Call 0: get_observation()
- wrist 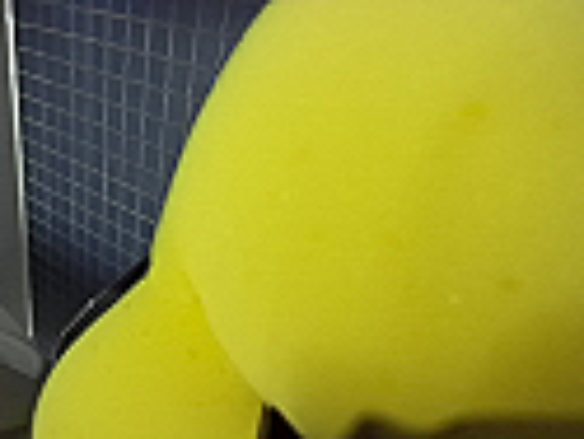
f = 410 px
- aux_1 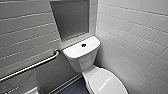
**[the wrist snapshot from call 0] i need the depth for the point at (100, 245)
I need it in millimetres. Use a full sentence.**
The camera sees the point at (100, 245) at a depth of 907 millimeters.

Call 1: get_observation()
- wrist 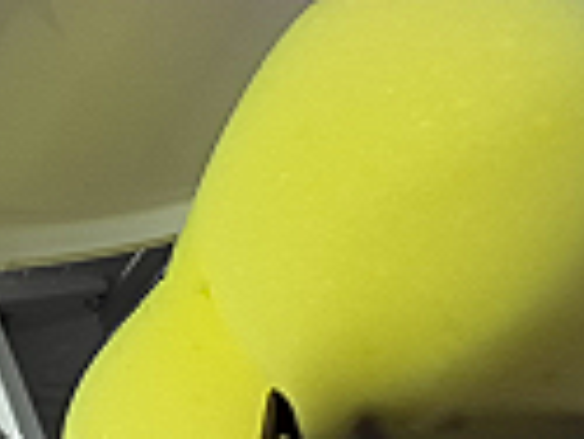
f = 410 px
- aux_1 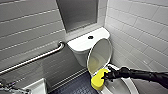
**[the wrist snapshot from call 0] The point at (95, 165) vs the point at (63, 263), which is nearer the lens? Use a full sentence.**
Of the point at (95, 165) and the point at (63, 263), the shallower in depth is the point at (95, 165).

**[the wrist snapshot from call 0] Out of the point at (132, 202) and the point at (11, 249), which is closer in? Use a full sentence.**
From the camera's viewpoint, the closer of the point at (132, 202) and the point at (11, 249) is the point at (132, 202).

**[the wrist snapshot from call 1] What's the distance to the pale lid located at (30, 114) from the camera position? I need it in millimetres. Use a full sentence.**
Seen from the camera, the pale lid located at (30, 114) lies at a depth of 150 millimeters.

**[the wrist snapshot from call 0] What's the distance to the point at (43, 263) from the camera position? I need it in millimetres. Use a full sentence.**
Measured from the camera, the point at (43, 263) is 1064 millimeters away.

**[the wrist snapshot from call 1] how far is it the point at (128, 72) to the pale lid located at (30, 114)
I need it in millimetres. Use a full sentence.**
Measured point to point, the point at (128, 72) and the pale lid located at (30, 114) are 42 millimeters apart.

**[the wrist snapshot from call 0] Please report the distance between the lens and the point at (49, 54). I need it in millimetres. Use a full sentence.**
Looking through the camera, the point at (49, 54) is about 832 millimeters away.

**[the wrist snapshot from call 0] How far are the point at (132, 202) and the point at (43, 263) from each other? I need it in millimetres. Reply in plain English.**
Straight-line distance, the point at (132, 202) to the point at (43, 263): 470 millimeters.

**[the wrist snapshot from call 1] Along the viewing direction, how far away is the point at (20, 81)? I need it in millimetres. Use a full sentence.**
Measured from the camera, the point at (20, 81) is 142 millimeters away.

